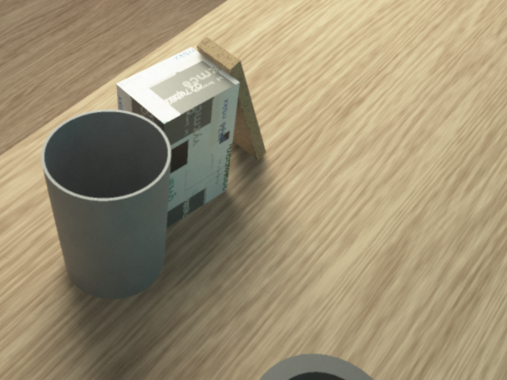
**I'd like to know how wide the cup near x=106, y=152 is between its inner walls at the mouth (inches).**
3.6 in

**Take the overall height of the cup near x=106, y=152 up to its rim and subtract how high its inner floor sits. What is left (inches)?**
5.0 in

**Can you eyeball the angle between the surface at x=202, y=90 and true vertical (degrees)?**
90°

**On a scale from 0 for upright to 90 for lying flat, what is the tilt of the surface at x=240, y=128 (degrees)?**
21°

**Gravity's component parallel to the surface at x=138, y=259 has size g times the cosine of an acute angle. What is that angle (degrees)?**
2°

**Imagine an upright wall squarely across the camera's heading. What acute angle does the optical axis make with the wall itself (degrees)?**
43°

